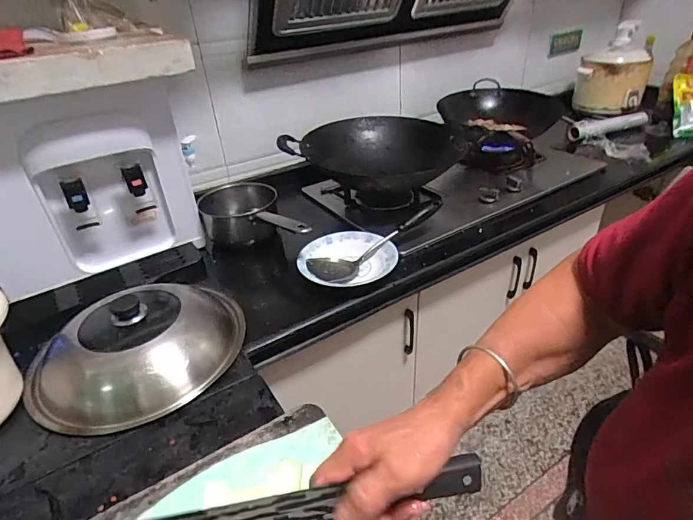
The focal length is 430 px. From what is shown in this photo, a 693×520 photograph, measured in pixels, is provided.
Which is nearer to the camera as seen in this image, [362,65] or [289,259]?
[289,259]

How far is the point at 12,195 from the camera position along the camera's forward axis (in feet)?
2.343

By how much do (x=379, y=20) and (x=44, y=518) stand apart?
1.158 metres

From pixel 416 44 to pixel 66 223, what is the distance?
1004 millimetres

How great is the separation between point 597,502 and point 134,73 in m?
0.792

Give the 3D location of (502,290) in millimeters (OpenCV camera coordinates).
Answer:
(393, 78, 1080)

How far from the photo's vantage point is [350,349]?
885 mm

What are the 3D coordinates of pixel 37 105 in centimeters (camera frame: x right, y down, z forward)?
(-46.6, -23.3, 64.6)

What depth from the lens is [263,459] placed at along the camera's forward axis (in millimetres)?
520

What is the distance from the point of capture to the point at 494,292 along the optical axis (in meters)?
1.070

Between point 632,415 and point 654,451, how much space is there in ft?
0.103

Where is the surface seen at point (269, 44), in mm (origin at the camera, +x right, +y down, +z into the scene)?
(-181, -507, 1009)

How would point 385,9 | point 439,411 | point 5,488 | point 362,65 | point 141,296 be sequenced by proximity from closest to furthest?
point 439,411, point 5,488, point 141,296, point 385,9, point 362,65

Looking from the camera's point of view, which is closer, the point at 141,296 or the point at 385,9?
the point at 141,296

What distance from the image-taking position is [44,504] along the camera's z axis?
493mm

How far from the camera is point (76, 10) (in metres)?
0.703

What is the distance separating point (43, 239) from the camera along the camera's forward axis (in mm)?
776

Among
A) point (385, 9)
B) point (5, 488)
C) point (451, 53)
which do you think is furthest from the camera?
point (451, 53)

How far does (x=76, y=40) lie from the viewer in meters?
0.684

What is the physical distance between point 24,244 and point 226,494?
594 millimetres

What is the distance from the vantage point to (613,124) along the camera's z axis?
4.481ft

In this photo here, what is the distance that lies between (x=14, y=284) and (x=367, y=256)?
64.9cm

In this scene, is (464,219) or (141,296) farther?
(464,219)
